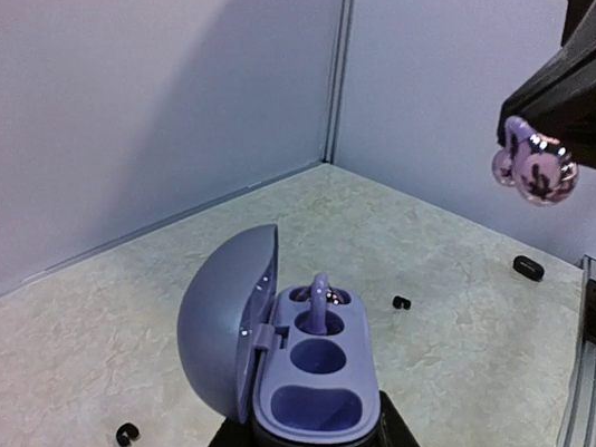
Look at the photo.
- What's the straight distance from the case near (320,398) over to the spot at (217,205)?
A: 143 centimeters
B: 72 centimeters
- B
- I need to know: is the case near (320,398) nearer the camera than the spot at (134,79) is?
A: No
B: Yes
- B
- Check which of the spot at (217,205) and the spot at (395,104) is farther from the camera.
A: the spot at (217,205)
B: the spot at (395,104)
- B
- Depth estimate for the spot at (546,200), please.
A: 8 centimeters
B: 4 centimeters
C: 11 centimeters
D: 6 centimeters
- A
